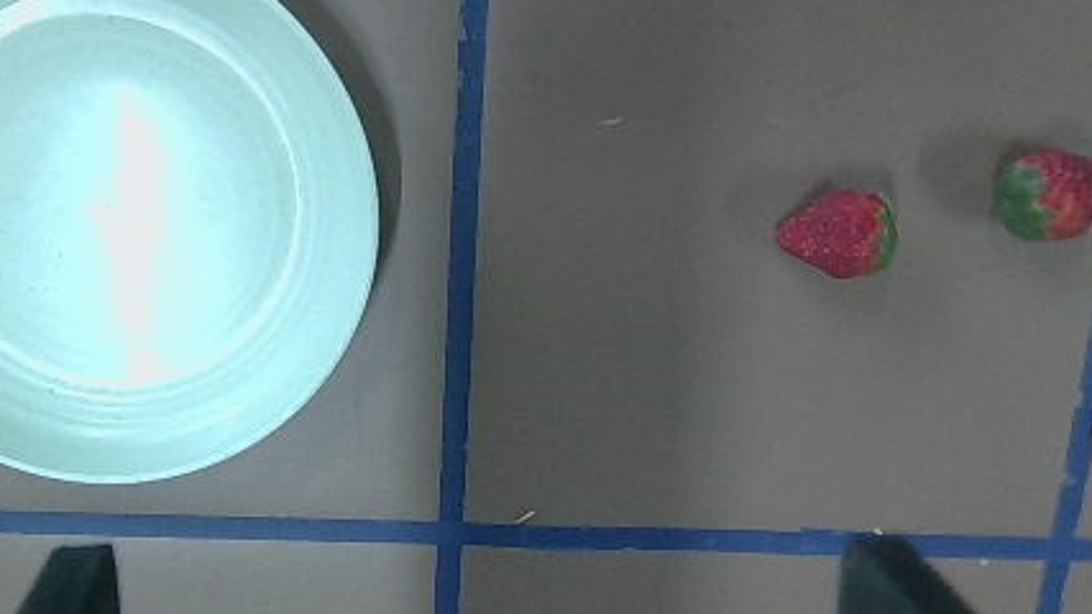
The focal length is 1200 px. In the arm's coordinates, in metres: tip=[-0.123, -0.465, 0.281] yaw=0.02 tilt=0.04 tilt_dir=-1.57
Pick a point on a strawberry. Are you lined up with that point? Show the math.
Strawberry: pixel (845, 234)
Spot straight below the gripper: (440, 191)
Offset right in the picture ≈ 0.137 m
Offset up in the picture ≈ -0.012 m
Picture right, in the arm's axes = (cos(yaw), sin(yaw)) = (cos(0.02), sin(0.02)) = (1.000, 0.020)
Picture up, in the arm's axes = (-sin(yaw), cos(yaw)) = (-0.020, 1.000)
Move = offset right × picture right + offset up × picture up = 0.137 × (1.000, 0.020) + (-0.012) × (-0.020, 1.000) = (0.137, -0.009) m
New position = tip + move = (-0.123, -0.465) + (0.137, -0.009) = (0.014, -0.474) m
Distance to move = √(0.137² + (-0.009)²) = 0.137 m
Lined up (within 0.02 m)? 0.137 ≥ 0.02, so no
